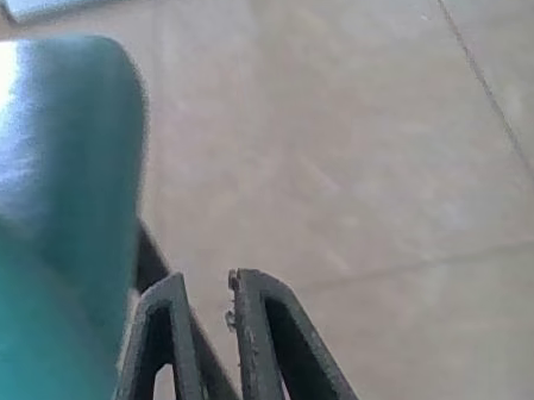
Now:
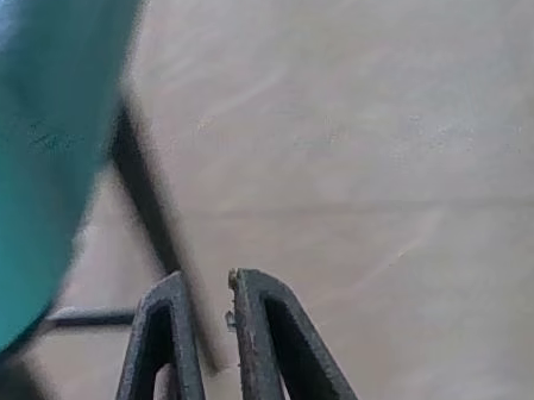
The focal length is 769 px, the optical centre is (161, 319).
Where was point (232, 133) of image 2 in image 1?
[240, 224]
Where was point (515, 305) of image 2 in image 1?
[527, 346]
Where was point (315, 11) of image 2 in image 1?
[300, 100]
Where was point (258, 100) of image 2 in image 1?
[260, 189]
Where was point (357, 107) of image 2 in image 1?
[352, 183]
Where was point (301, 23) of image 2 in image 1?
[289, 112]
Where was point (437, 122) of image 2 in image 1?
[427, 185]
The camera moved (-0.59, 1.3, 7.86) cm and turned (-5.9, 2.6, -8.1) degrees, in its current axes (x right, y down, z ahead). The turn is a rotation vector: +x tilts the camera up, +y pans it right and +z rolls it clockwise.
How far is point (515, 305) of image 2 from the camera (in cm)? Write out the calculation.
Match in image 1: (527, 346)
Lens distortion: small
With the camera's turn undone = (527, 346) rotated by (5.9, -2.6, 8.1) degrees = (483, 315)
Disparity in x = 483 - 515 = -32 px
Pixels from centre = 483 - 161 = 322 px
Depth = (focal length · move right - pixels from centre · move ahead) / disparity = (769 · (-0.59) - 322 · 7.86) / (-32) = (-453.71 - 2530.92) / (-32) = -2984.63 / (-32) = 93.3 cm
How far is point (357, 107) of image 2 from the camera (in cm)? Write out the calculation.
Match in image 1: (352, 183)
Lens distortion: small
With the camera's turn undone = (352, 183) rotated by (5.9, -2.6, 8.1) degrees = (342, 128)
Disparity in y = 128 - 107 = 21 px
Pixels from centre = 128 - 319 = -191 px
Depth = (focal length · move down - pixels from centre · move ahead) / disparity = (769 · 1.3 - (-191) · 7.86) / 21 = (999.7 - (-1501.26)) / 21 = 2500.96 / 21 = 119.1 cm
